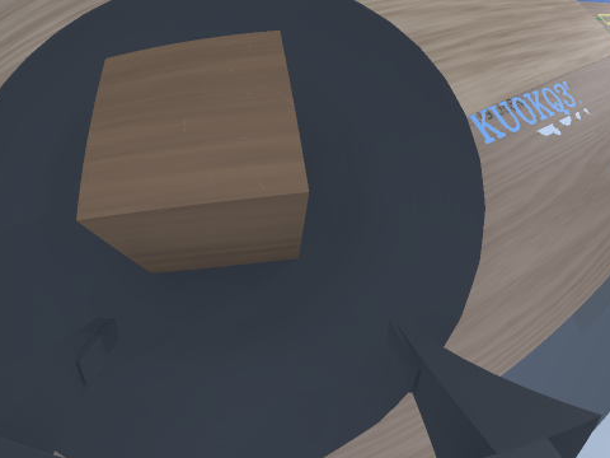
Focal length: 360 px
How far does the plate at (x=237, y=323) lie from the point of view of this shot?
0.123 m
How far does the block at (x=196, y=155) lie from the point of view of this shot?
0.082 m
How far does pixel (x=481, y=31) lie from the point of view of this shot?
0.198 m
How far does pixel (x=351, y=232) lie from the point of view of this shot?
0.136 m
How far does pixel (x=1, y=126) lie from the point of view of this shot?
0.132 m
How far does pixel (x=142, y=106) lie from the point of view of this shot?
0.086 m
